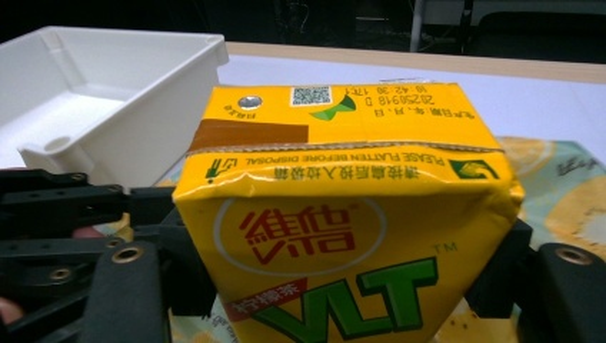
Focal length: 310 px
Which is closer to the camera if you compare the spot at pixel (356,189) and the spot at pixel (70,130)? the spot at pixel (356,189)
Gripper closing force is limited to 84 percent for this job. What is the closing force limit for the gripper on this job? The gripper's closing force is limited to 84 percent.
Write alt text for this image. A black gripper around a yellow drink carton, with a white tray to the left on a table.
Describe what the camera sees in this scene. A yellow drink carton with green and red lettering sits between two black gripper fingers, with its top facing the camera. A white plastic tray is on the left, and a patterned sheet in pale green and yellow lies on the table behind and beside the carton. The background past the table edge is dark.
